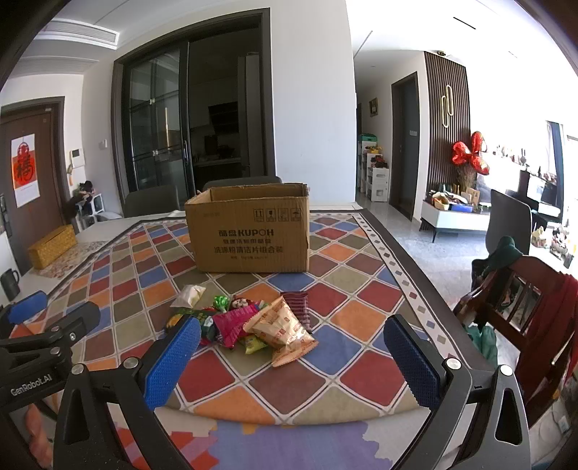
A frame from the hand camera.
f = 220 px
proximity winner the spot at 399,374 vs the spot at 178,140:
The spot at 399,374.
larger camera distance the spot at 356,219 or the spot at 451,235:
The spot at 451,235.
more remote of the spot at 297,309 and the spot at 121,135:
The spot at 121,135.
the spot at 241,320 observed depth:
274 mm.
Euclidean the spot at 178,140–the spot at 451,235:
3172 mm.
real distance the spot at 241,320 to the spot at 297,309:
92 mm.
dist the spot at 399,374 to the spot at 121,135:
2473 mm.
